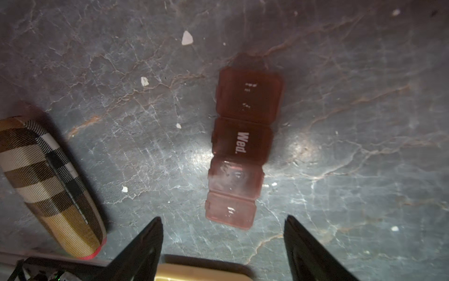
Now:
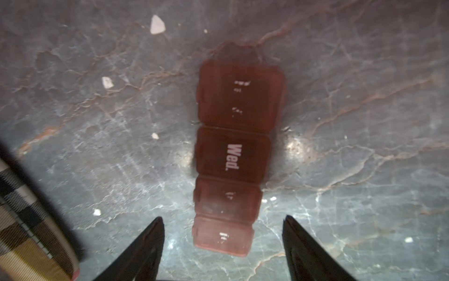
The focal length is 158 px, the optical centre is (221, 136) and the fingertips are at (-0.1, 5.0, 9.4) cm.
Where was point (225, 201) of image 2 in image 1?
[233, 179]
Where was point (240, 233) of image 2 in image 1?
[245, 208]
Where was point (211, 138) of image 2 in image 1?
[225, 127]
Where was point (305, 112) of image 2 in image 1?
[302, 110]
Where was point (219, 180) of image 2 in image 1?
[230, 161]
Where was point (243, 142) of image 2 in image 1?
[250, 130]
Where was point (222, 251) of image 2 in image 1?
[229, 224]
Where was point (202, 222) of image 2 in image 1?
[213, 197]
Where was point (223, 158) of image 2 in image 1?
[234, 143]
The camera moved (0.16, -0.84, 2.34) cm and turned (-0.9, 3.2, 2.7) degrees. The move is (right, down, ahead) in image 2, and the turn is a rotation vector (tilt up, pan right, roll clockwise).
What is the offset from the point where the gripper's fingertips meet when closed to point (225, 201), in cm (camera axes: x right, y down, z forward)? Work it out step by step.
Match in image 1: (233, 179)
Lens distortion: small
With the camera's turn undone = (233, 179) rotated by (0.9, -3.2, -2.7) degrees = (226, 176)
Parallax in y = 176 - 201 = -25 px
Pixels from centre = 176 - 136 = 40 px
Depth = (focal length * move down - pixels from centre * move ahead) / parallax = (158 * (-0.84) - 40 * 2.34) / (-25) = (-132.72 - 93.6) / (-25) = -226.32 / (-25) = 9.1 cm
Right of the camera ~ 0.2 cm
Down from the camera ~ 3.5 cm
From the fingertips = (right, down, depth) - fingertips = (0.2, 3.5, 9.1) - (-0.1, 5.0, 9.4) = (0.3, -1.5, -0.3) cm
Between the fingers? maybe
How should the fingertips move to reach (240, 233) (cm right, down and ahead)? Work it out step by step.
Match in image 1: (245, 208)
Lens distortion: small
With the camera's turn undone = (245, 208) rotated by (0.9, -3.2, -2.7) degrees = (239, 204)
Parallax in y = 204 - 233 = -29 px
Pixels from centre = 204 - 136 = 68 px
Depth = (focal length * move down - pixels from centre * move ahead) / parallax = (158 * (-0.84) - 68 * 2.34) / (-29) = (-132.72 - 159.12) / (-29) = -291.84 / (-29) = 10.1 cm
Right of the camera ~ 1.2 cm
Down from the camera ~ 5.8 cm
From the fingertips = (right, down, depth) - fingertips = (1.2, 5.8, 10.1) - (-0.1, 5.0, 9.4) = (1.3, 0.8, 0.7) cm
Between the fingers? yes
